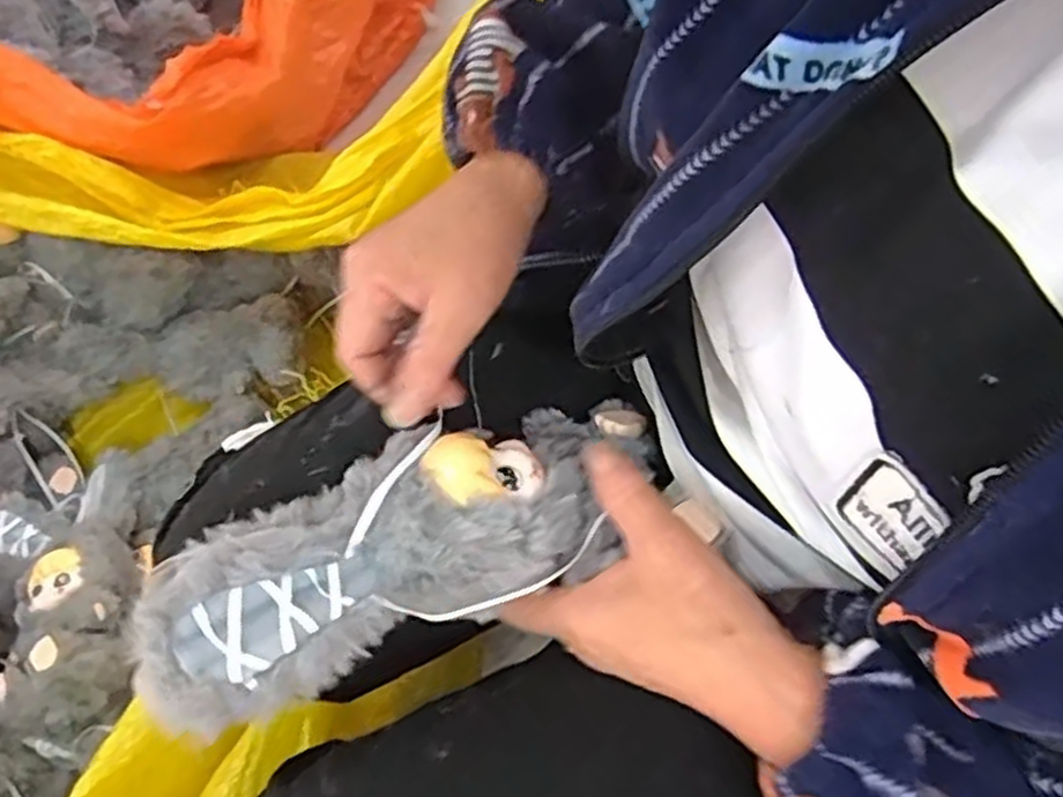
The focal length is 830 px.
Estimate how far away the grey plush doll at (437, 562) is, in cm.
33.9
